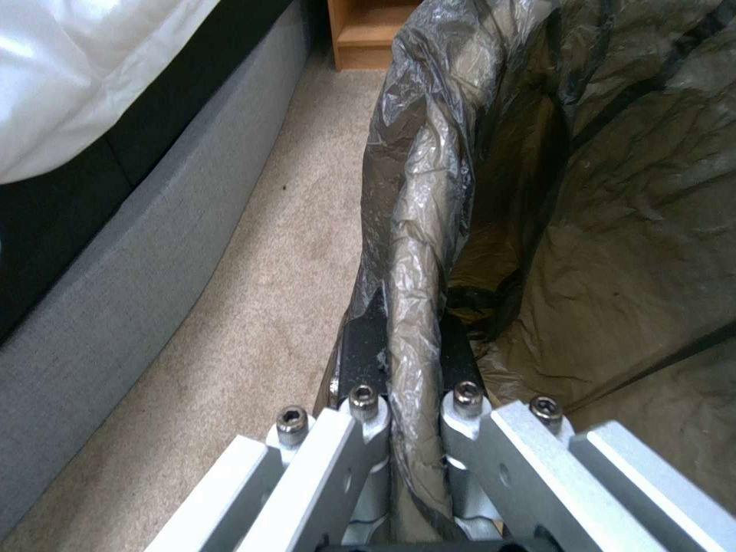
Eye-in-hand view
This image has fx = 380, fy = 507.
In terms of distance to the camera, which is greater: the spot at (123,101) or the spot at (284,203)?
=> The spot at (284,203).
farther from camera: the spot at (231,234) than the spot at (330,140)? (Y/N)
=> N.
What distance is the spot at (80,457) from the camera at (centimetres)?
=> Depth: 59.6 cm.
Camera distance of the spot at (152,278) (centimetres)?
=> I'd estimate 62.5 cm.
The spot at (77,432) is how far from the camera (centimetres)?
=> Close to 58.8 cm.
